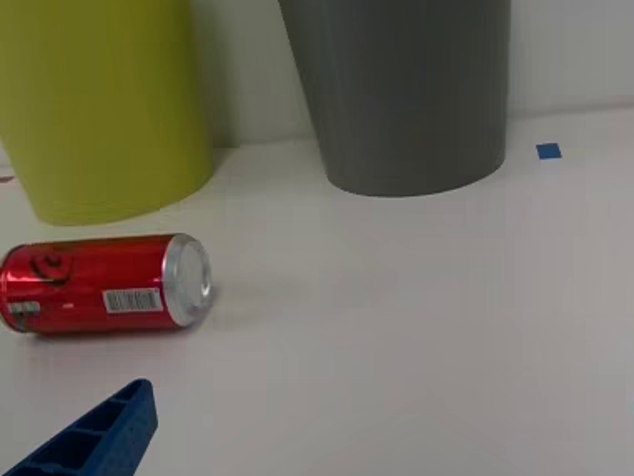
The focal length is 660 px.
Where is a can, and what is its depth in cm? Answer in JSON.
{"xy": [102, 285], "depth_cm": 34.4}
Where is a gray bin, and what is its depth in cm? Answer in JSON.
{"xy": [400, 27], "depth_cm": 44.5}
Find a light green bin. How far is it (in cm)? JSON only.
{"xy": [102, 65], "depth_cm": 48.2}
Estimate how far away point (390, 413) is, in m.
0.286
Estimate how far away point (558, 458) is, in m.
0.252
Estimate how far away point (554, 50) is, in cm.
64.0
